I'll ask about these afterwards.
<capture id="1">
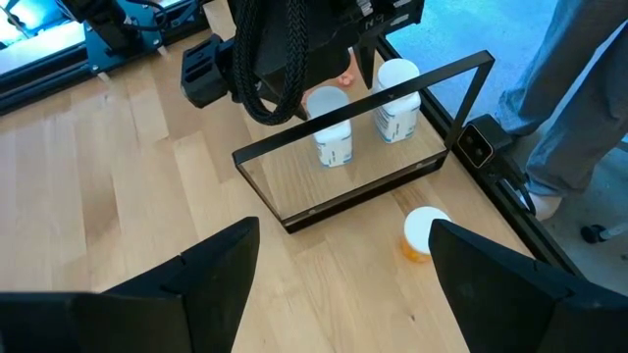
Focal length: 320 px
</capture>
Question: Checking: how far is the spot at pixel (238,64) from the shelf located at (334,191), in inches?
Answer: Approx. 7.7 in.

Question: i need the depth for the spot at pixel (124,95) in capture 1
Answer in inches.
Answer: Approx. 20.4 in.

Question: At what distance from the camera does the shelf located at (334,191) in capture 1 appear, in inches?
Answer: Approx. 13.6 in.

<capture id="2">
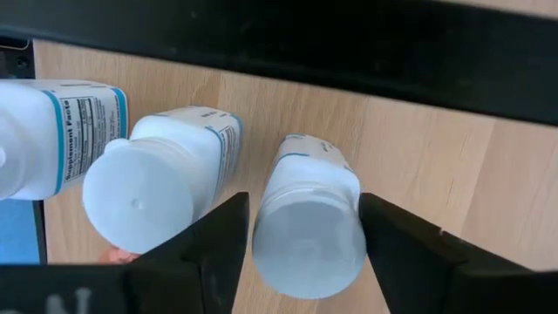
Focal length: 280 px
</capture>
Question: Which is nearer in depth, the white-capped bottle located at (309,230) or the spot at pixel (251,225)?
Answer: The white-capped bottle located at (309,230).

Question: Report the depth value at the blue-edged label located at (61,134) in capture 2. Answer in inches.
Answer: Approx. 4.8 in.

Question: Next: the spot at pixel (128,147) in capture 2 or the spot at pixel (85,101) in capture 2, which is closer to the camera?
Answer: The spot at pixel (128,147) in capture 2.

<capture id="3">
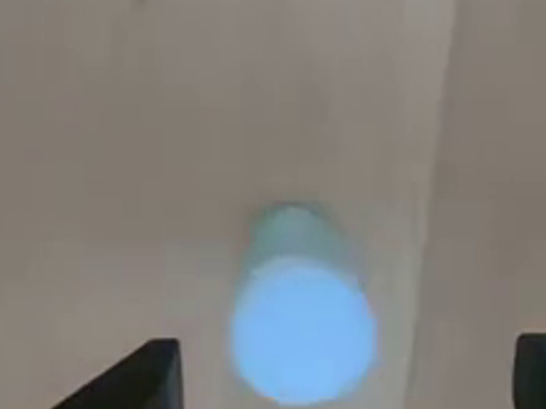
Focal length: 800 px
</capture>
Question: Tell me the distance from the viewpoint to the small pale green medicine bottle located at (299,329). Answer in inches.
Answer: Approx. 5.5 in.

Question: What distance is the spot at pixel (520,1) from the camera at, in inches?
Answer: Approx. 7.5 in.

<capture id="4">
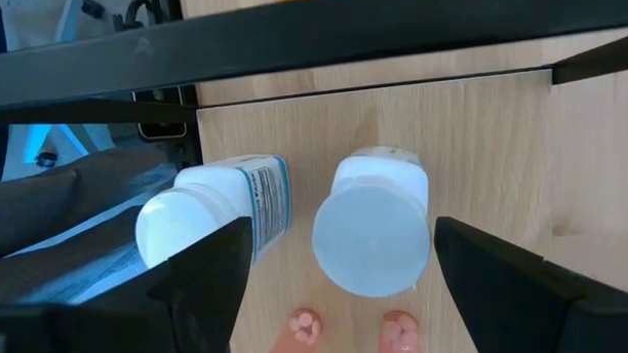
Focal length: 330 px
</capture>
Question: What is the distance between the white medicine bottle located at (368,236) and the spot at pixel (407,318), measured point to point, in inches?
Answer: Approx. 4.4 in.

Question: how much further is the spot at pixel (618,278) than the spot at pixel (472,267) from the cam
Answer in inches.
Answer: Approx. 4.7 in.

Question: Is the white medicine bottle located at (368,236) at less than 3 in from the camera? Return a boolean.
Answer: False

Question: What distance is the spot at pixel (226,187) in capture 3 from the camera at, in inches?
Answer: Approx. 7.8 in.

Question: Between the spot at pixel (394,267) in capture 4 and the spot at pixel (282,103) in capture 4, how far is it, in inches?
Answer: Approx. 4.8 in.

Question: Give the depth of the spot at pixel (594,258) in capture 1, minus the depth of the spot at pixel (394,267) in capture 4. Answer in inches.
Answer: 37.2 in.

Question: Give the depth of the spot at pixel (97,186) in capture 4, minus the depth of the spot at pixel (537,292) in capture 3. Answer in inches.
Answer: 24.2 in.

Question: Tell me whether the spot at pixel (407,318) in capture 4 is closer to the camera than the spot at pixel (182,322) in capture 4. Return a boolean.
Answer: False

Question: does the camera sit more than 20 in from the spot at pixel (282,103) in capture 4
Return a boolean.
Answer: False

